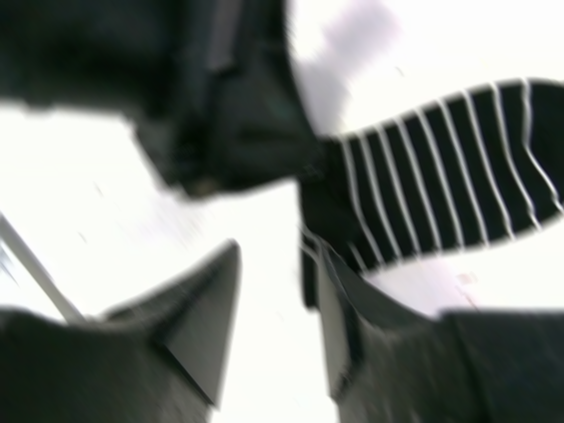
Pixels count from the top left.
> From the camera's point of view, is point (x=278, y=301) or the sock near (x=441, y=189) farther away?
point (x=278, y=301)
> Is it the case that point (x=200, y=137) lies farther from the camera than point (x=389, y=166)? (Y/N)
N
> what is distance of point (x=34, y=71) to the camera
around 0.094 m
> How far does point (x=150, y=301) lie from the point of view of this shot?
around 0.086 m
